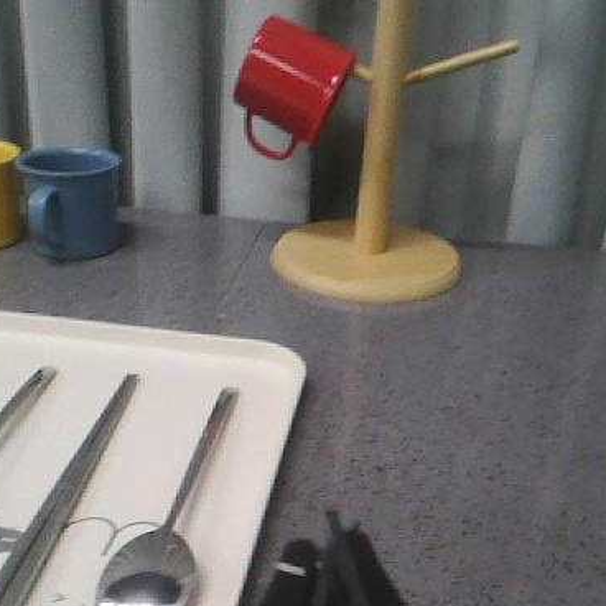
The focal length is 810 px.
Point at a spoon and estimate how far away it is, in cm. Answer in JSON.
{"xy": [145, 592], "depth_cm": 30.8}
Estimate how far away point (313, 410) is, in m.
0.45
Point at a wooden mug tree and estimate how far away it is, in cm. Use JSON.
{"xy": [364, 259], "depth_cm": 62.6}
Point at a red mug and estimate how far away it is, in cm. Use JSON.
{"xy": [295, 69], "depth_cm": 56.2}
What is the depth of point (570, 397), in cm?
47.6
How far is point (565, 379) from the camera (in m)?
0.50
